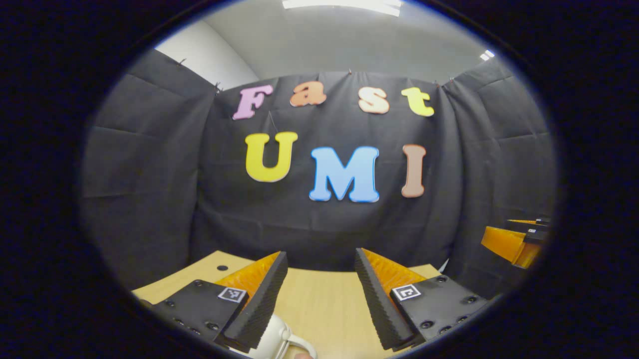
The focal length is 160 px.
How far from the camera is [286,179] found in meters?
0.94

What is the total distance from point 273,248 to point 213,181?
0.70m

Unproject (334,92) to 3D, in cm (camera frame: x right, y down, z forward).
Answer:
(9.9, -68.8, 91.7)

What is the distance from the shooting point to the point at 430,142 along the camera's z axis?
2.732 feet

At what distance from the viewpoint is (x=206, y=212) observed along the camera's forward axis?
1021 mm

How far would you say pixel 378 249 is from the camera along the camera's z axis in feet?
2.82

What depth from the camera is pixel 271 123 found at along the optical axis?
3.172 ft

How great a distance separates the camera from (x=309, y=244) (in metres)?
0.91

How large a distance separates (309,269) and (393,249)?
0.55 m

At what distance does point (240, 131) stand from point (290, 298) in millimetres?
1172

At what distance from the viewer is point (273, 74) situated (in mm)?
2466

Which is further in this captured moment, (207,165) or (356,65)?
(356,65)

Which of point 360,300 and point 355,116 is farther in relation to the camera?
point 355,116

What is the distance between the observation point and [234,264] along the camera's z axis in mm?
654

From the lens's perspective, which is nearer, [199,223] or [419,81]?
[419,81]

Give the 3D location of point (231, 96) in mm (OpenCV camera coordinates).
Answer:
(-755, -839, 1022)

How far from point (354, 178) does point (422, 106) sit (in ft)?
2.53

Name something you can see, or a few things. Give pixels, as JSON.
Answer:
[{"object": "white suitcase", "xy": [272, 341]}]
